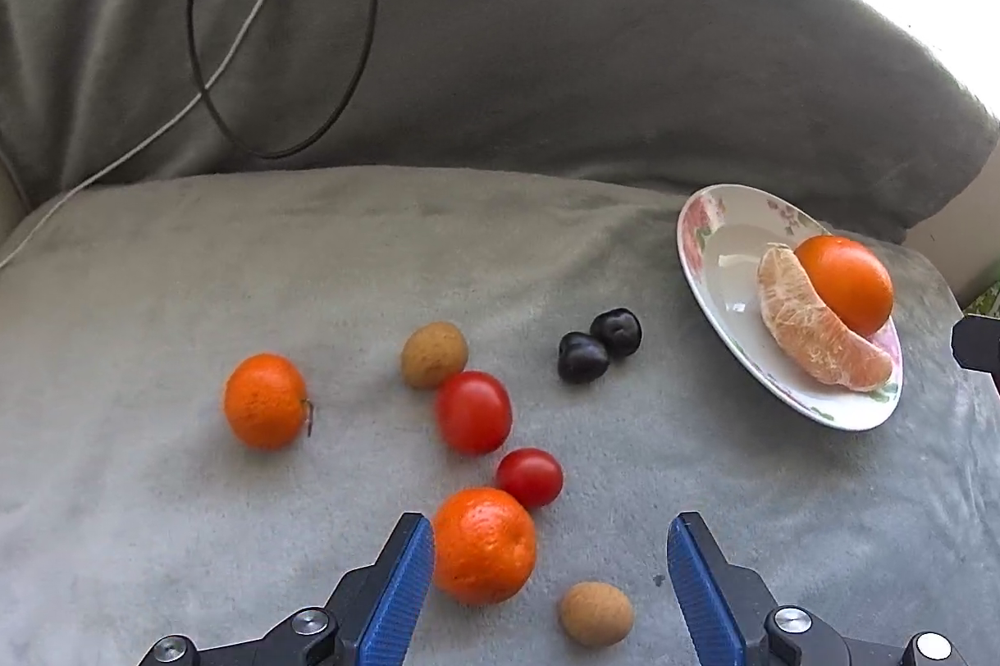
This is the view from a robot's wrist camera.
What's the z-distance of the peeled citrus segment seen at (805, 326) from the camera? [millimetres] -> Approx. 259 millimetres
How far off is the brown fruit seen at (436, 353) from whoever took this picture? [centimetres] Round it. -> Approx. 20 centimetres
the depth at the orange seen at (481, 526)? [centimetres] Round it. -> Approx. 16 centimetres
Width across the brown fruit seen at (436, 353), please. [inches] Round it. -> Approx. 1 inch
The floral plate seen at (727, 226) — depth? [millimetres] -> Approx. 301 millimetres
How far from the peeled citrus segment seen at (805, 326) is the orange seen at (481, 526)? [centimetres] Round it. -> Approx. 21 centimetres
